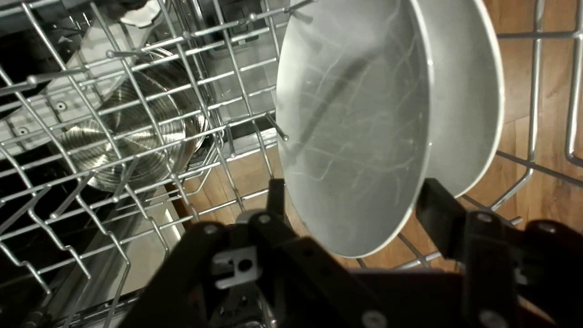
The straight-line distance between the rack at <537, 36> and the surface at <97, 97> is 0.360m.
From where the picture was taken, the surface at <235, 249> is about 0.113m away.
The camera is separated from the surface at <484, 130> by 0.169m.
